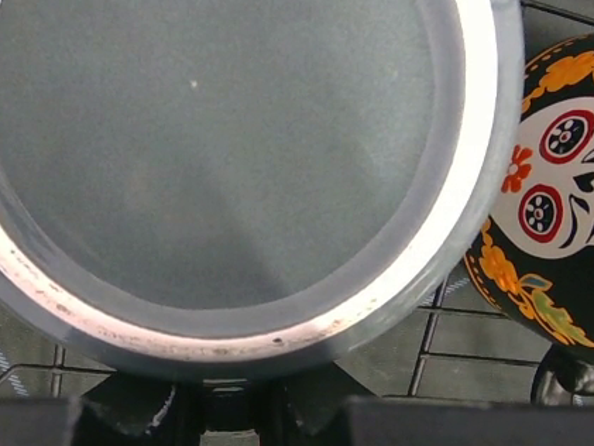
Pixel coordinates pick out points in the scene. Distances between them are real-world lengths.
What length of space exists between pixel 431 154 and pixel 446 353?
180 mm

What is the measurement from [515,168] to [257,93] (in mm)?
119

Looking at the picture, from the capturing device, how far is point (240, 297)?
78 millimetres

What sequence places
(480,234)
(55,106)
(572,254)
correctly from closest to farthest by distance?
(55,106) < (572,254) < (480,234)

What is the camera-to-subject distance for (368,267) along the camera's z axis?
0.08 m

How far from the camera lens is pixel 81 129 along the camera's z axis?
0.07 metres

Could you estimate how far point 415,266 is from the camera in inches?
3.14

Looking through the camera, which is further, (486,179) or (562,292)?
(562,292)

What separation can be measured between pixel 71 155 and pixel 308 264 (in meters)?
0.04

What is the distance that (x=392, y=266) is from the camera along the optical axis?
0.260 feet

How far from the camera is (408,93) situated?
7.5cm

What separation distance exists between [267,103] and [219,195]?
13 mm

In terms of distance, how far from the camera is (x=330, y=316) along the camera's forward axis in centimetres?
7.9

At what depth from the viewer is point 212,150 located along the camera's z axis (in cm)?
7.1

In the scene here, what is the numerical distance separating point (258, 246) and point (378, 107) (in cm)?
2.4

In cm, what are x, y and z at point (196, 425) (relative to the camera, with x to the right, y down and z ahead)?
(-1.8, 3.7, 9.9)

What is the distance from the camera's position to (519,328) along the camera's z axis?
0.815 feet

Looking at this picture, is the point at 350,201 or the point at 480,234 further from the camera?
the point at 480,234

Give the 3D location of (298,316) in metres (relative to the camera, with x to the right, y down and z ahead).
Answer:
(0.000, 0.013, 0.079)

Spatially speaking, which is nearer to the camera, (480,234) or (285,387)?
(285,387)

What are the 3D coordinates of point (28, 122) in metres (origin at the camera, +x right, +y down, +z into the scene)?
(-0.034, -0.013, 0.067)

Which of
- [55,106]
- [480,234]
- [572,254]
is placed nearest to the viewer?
[55,106]
